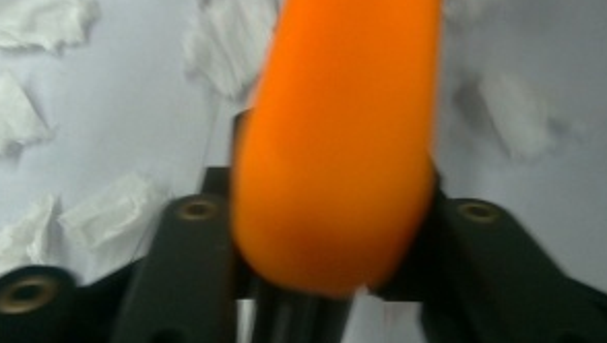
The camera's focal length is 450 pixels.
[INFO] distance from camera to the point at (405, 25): 9 centimeters.
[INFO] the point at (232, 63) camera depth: 21 centimeters.
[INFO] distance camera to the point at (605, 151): 18 centimeters.
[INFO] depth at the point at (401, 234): 8 centimeters.
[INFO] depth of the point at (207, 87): 21 centimeters.
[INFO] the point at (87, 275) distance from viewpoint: 19 centimeters.
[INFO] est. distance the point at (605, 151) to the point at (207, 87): 17 centimeters.
